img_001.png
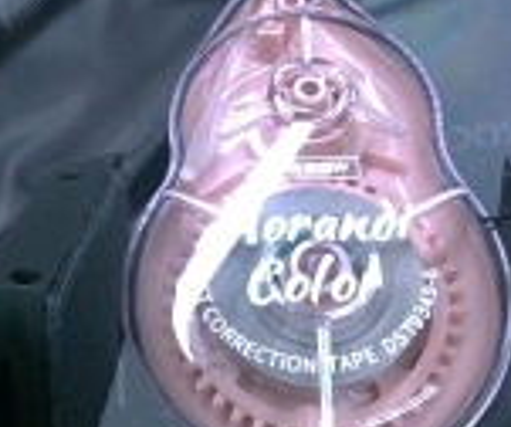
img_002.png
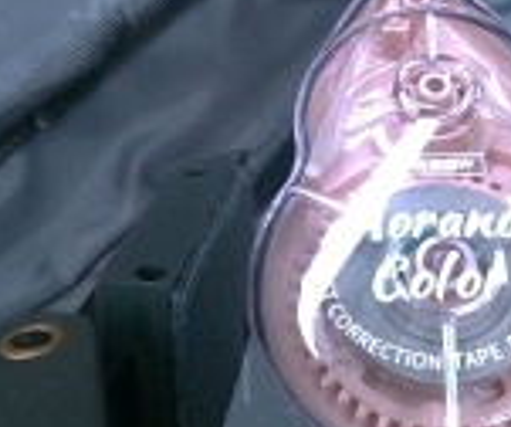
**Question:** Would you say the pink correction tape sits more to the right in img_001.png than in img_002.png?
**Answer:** no

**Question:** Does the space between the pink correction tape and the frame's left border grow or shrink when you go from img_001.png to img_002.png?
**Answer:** grow

